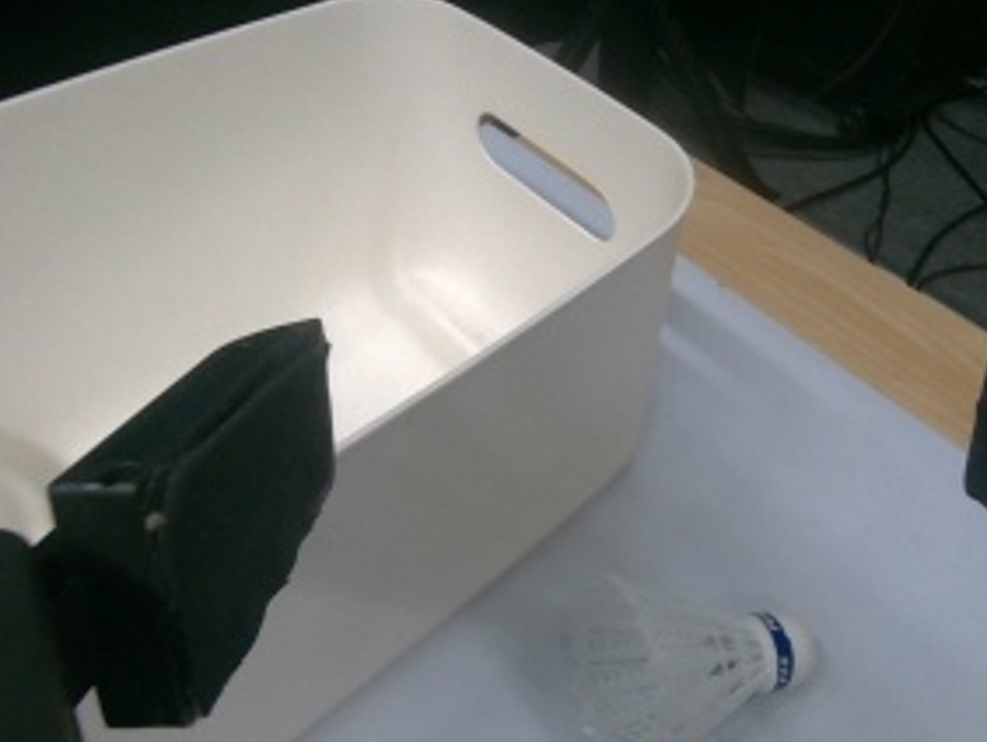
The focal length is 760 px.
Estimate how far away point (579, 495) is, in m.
0.294
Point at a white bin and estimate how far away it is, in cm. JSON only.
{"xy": [250, 183], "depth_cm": 31.8}
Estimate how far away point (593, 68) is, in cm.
148.5
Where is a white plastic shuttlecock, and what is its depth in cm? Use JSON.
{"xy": [673, 663], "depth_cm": 23.7}
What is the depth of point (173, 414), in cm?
6.8
